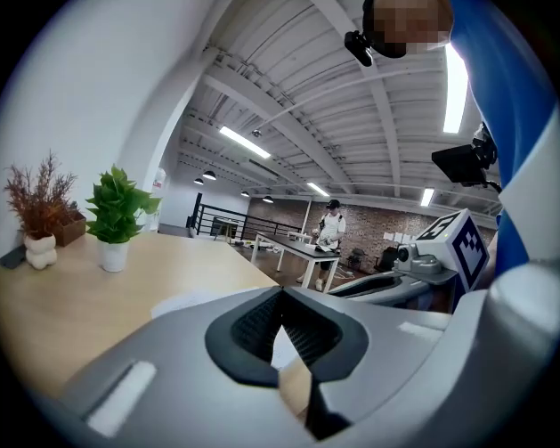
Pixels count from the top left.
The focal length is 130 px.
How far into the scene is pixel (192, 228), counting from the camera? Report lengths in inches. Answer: 147.6 in
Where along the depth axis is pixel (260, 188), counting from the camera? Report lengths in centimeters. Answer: 544.7 cm
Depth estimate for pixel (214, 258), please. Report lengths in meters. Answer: 0.638 m
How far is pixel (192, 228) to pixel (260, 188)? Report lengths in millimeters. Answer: 3034 mm
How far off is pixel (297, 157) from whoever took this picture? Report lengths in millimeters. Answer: 3626 mm
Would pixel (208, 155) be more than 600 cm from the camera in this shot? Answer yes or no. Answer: no
